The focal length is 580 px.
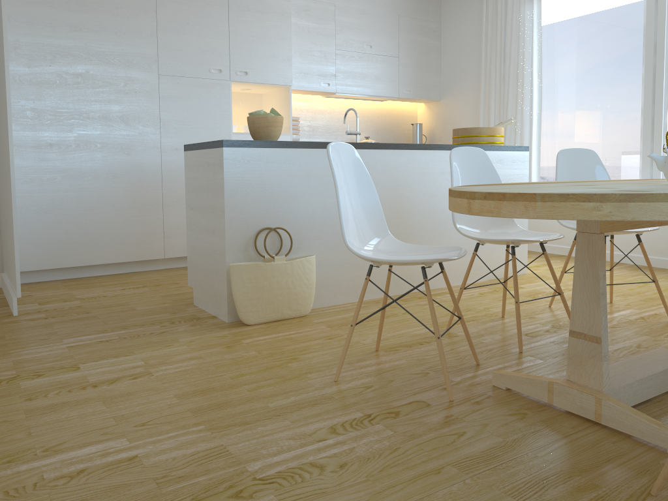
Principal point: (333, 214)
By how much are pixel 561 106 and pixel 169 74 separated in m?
3.46

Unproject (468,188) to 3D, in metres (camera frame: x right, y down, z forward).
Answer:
(0.41, -0.08, 1.76)

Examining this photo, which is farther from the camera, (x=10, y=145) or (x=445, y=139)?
(x=445, y=139)

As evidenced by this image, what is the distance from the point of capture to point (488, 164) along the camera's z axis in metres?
2.99

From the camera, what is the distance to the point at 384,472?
4.94 ft

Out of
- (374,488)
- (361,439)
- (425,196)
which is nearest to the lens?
(374,488)

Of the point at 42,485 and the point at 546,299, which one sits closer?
the point at 42,485

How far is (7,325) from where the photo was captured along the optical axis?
302cm

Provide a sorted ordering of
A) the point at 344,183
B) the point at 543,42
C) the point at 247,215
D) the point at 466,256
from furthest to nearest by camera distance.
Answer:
the point at 543,42 → the point at 466,256 → the point at 247,215 → the point at 344,183

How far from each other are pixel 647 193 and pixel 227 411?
140cm

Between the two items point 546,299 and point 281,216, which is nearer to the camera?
point 281,216

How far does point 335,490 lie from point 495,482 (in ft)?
1.32

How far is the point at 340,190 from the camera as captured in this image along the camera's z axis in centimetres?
217

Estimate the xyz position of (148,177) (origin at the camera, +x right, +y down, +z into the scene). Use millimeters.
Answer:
(-1453, -289, 4521)

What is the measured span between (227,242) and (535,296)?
1.91 m

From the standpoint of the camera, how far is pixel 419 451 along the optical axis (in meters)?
1.61

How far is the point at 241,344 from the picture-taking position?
2.63 metres

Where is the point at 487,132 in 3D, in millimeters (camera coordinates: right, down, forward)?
(1106, -590, 4155)

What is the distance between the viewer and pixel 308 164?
3229 millimetres

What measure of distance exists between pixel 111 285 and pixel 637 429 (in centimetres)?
341

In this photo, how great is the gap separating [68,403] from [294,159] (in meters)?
1.68

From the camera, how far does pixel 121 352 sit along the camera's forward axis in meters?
2.53

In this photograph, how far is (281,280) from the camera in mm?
3003
